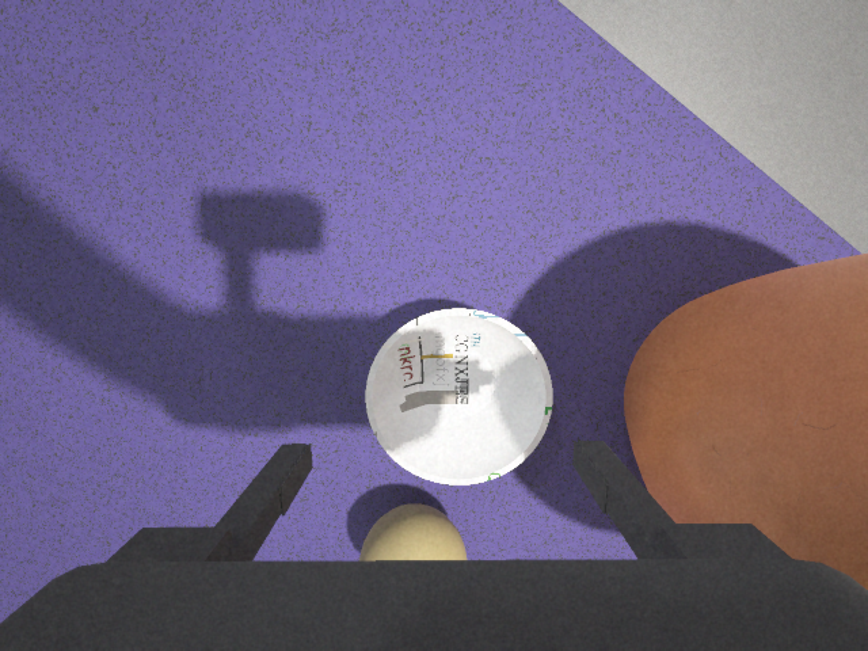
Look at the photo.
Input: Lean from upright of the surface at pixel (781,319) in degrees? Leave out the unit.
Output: 6
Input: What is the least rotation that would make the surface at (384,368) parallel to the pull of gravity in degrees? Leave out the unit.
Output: 33
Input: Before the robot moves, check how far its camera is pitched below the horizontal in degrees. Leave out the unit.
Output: 79
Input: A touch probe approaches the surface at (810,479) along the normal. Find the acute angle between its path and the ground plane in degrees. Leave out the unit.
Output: 1
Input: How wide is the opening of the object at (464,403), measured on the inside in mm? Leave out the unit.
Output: 86
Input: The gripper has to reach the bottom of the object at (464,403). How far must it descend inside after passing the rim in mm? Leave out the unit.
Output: 26
